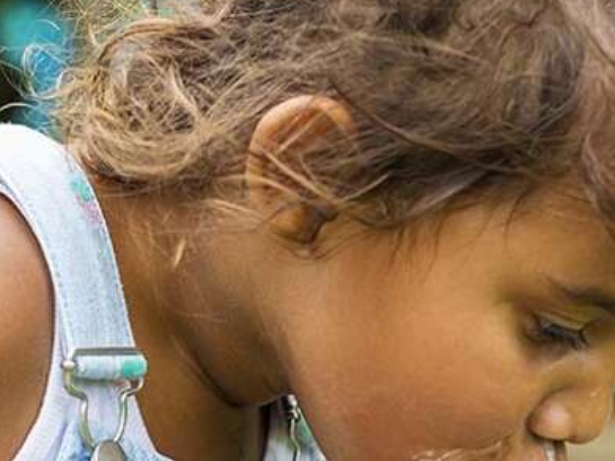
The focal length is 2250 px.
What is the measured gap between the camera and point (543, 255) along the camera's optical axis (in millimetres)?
1126

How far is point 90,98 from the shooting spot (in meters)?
1.34

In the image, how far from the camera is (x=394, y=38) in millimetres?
1146

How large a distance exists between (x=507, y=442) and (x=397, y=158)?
16 cm

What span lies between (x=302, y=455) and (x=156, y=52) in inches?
10.9

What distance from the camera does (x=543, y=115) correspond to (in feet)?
3.66

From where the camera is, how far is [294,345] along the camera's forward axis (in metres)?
1.20

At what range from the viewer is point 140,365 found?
123cm

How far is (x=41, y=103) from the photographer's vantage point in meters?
1.47

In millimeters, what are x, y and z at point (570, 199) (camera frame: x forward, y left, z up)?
(1120, -131, 16)

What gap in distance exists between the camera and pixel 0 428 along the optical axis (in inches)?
46.0

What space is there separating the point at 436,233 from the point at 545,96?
0.29 ft

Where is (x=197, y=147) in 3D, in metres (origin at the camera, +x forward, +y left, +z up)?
(1.22, 0.06, 0.04)

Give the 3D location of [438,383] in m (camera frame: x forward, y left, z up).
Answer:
(1.14, -0.07, -0.08)

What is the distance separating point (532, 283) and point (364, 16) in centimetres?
16

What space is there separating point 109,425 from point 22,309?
9 centimetres

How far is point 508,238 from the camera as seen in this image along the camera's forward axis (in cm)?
113

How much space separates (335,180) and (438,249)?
0.21 feet
